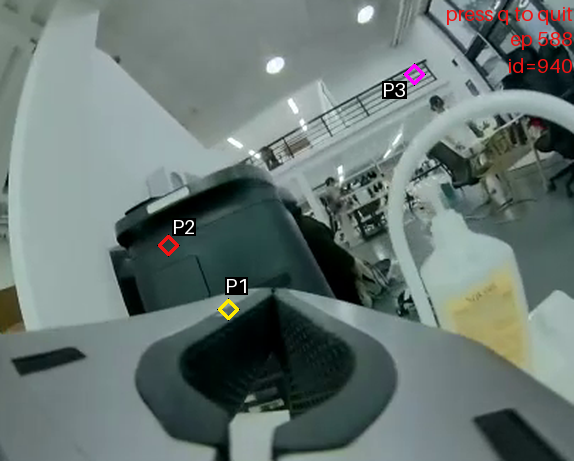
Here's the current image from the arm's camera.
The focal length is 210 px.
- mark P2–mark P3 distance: 674.6cm
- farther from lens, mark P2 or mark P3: mark P3
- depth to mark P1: 9.0cm
